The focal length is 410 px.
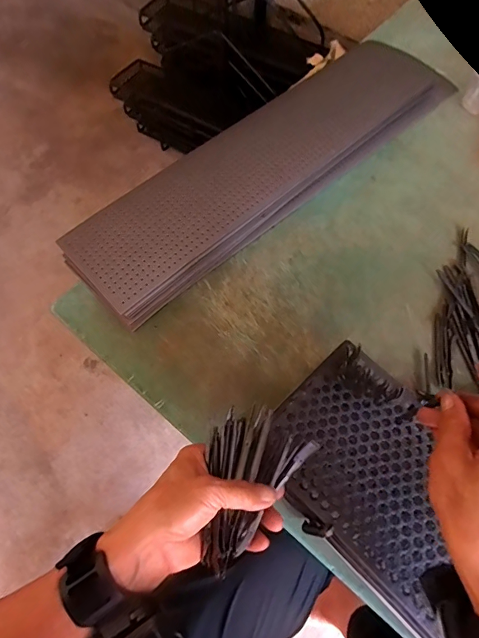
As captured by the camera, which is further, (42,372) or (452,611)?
(42,372)

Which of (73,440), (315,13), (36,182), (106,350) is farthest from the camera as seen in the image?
(36,182)

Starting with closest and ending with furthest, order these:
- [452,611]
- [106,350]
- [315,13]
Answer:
[452,611], [106,350], [315,13]

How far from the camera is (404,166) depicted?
24.65 inches

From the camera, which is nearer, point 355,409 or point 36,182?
point 355,409

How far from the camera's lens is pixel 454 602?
0.847ft

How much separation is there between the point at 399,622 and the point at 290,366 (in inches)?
10.36

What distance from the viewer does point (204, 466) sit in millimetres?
318

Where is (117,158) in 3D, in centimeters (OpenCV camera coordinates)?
(-43.4, -57.2, 145.9)

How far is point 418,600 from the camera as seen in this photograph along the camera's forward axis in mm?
315

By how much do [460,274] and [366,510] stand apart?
1.121 feet

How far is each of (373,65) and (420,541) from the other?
677 mm

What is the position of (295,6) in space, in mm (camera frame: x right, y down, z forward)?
(159, -892, 1169)

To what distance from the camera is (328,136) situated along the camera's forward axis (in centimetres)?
59.1

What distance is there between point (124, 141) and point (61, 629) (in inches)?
58.15

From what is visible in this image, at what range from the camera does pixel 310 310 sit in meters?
0.518

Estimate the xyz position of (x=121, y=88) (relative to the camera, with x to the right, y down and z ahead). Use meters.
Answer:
(-0.365, -0.713, 1.267)

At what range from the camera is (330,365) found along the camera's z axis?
0.400 meters

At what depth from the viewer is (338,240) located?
0.564 meters

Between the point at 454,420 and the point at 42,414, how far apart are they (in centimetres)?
98.8

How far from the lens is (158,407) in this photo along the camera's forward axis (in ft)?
1.507

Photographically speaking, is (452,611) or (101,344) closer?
(452,611)

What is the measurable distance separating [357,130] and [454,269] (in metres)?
0.243
